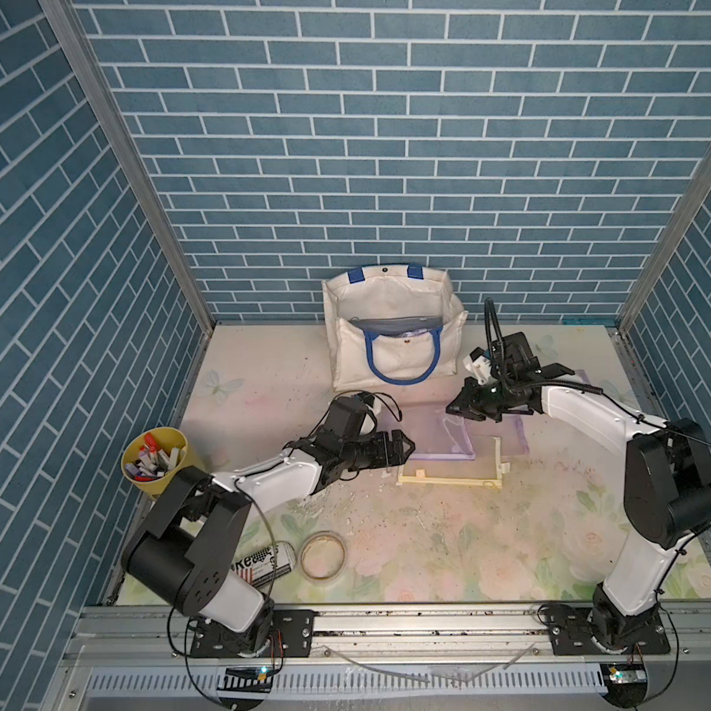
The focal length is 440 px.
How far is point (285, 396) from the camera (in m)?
1.08
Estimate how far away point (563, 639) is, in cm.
74.5
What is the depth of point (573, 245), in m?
1.08
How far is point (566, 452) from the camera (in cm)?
97.6
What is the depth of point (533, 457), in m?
0.98
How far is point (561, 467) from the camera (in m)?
0.96
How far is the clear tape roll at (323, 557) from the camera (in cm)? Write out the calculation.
Real span ≈ 9.1 cm
Opposite edges: (299, 557), (347, 557)
Span in the image = 347 − 299 = 48 px
Distance from the camera = focal length × real span ÷ span in the image = 440 × 9.1 ÷ 48 = 83.4 cm
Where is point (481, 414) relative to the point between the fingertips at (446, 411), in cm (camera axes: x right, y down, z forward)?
5.9, -0.3, -8.1
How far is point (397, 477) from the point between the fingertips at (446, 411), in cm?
17.9
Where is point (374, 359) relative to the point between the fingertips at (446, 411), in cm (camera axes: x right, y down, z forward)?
-15.4, -10.8, 5.1
